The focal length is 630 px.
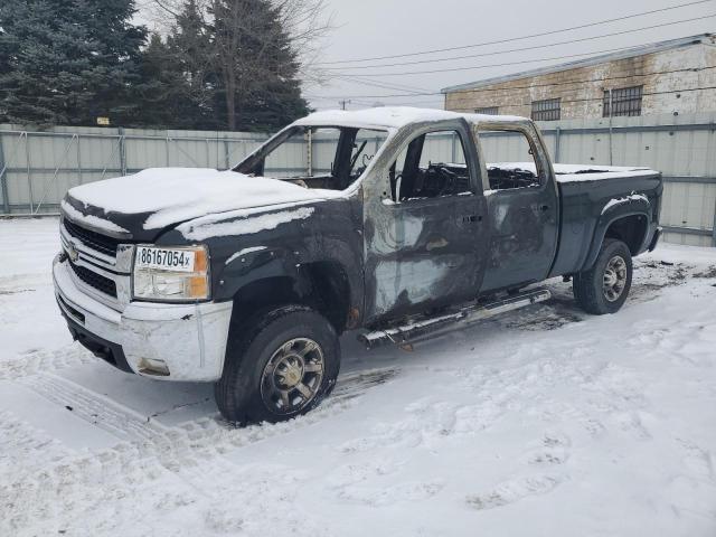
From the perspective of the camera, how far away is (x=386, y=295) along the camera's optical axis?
4.46 meters

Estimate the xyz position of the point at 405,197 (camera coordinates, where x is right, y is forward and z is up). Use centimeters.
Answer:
(39, 516, 58)

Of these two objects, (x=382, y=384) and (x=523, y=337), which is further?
(x=523, y=337)

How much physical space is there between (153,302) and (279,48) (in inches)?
900

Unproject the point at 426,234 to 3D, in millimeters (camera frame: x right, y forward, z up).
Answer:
(506, 4609, 251)

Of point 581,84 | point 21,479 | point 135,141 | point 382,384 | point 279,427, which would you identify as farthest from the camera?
point 581,84

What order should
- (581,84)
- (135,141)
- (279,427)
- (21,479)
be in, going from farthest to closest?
(581,84)
(135,141)
(279,427)
(21,479)

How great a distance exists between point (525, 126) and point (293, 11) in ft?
71.1

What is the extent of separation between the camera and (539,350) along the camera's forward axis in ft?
17.7

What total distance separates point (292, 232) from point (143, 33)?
20.2m

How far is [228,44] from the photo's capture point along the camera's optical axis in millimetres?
23969

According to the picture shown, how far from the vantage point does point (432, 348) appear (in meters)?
5.61

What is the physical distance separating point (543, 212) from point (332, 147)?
12.5 meters

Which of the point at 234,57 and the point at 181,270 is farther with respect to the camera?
the point at 234,57

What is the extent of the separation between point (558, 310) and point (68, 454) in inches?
199

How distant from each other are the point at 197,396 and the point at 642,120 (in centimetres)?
1092

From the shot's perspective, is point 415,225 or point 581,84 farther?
point 581,84

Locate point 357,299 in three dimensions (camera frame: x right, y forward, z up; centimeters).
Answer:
(0, 429, -21)

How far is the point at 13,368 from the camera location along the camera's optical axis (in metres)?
5.00

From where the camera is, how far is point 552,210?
18.3 feet

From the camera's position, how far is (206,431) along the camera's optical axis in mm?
3947

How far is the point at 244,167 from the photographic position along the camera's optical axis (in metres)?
5.51

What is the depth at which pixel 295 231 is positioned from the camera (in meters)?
3.89
